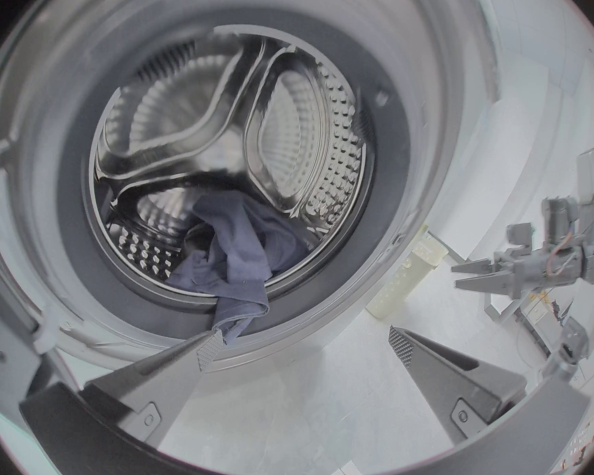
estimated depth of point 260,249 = 28.3 cm
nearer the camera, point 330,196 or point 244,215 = point 244,215
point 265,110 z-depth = 30.0 cm
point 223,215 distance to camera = 26.2 cm
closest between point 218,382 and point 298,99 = point 218,382
